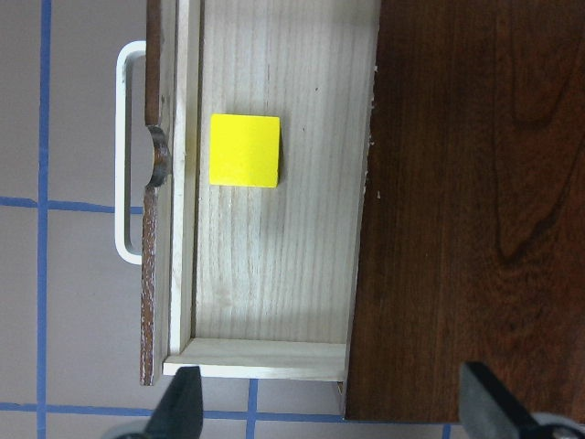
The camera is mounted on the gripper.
How far ahead along the tool axis is the block at 244,146 from the TCP? Looks like 14.6cm.
distance from fingertips to the white handle at 134,49? 26.1cm, roughly.
What's the vertical misalignment between the gripper heading and the block at 244,146, seen in the wrist cam? Go 9.3cm up.
By how much, and which way, is the block at 244,146 off to the side of the gripper? Best guess: 4.9cm left.
